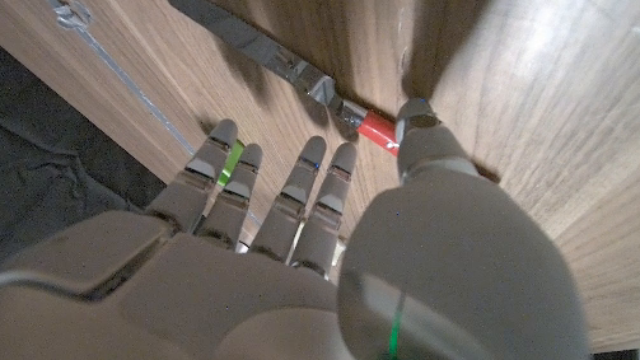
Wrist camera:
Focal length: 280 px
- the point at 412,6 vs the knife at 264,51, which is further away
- the knife at 264,51
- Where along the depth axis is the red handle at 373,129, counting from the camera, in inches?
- about 6.6 inches
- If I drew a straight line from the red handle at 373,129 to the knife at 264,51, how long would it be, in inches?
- about 2.9 inches
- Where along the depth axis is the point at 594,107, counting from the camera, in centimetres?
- about 11.9 centimetres
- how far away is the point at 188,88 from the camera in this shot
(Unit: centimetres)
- about 23.3 centimetres
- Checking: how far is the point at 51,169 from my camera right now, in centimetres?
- about 43.1 centimetres
